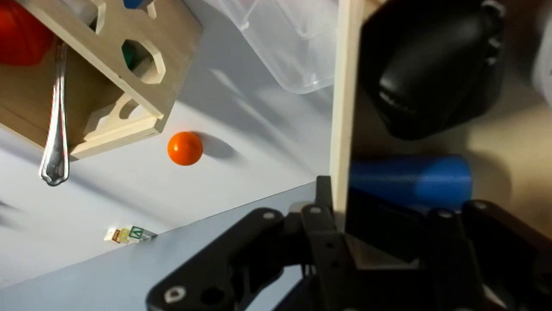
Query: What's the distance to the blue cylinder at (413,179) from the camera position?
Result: 15.8 centimeters.
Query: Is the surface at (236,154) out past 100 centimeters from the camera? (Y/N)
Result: N.
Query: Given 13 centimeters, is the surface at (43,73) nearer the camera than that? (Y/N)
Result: N.
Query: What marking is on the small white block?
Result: Green and yellowish markings
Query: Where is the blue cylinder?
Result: The blue cylinder is in the wooden box on the right, next to a black object.
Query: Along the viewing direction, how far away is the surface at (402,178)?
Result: 15.9 centimeters.
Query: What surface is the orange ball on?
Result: It is on a plain, light-colored flat surface.
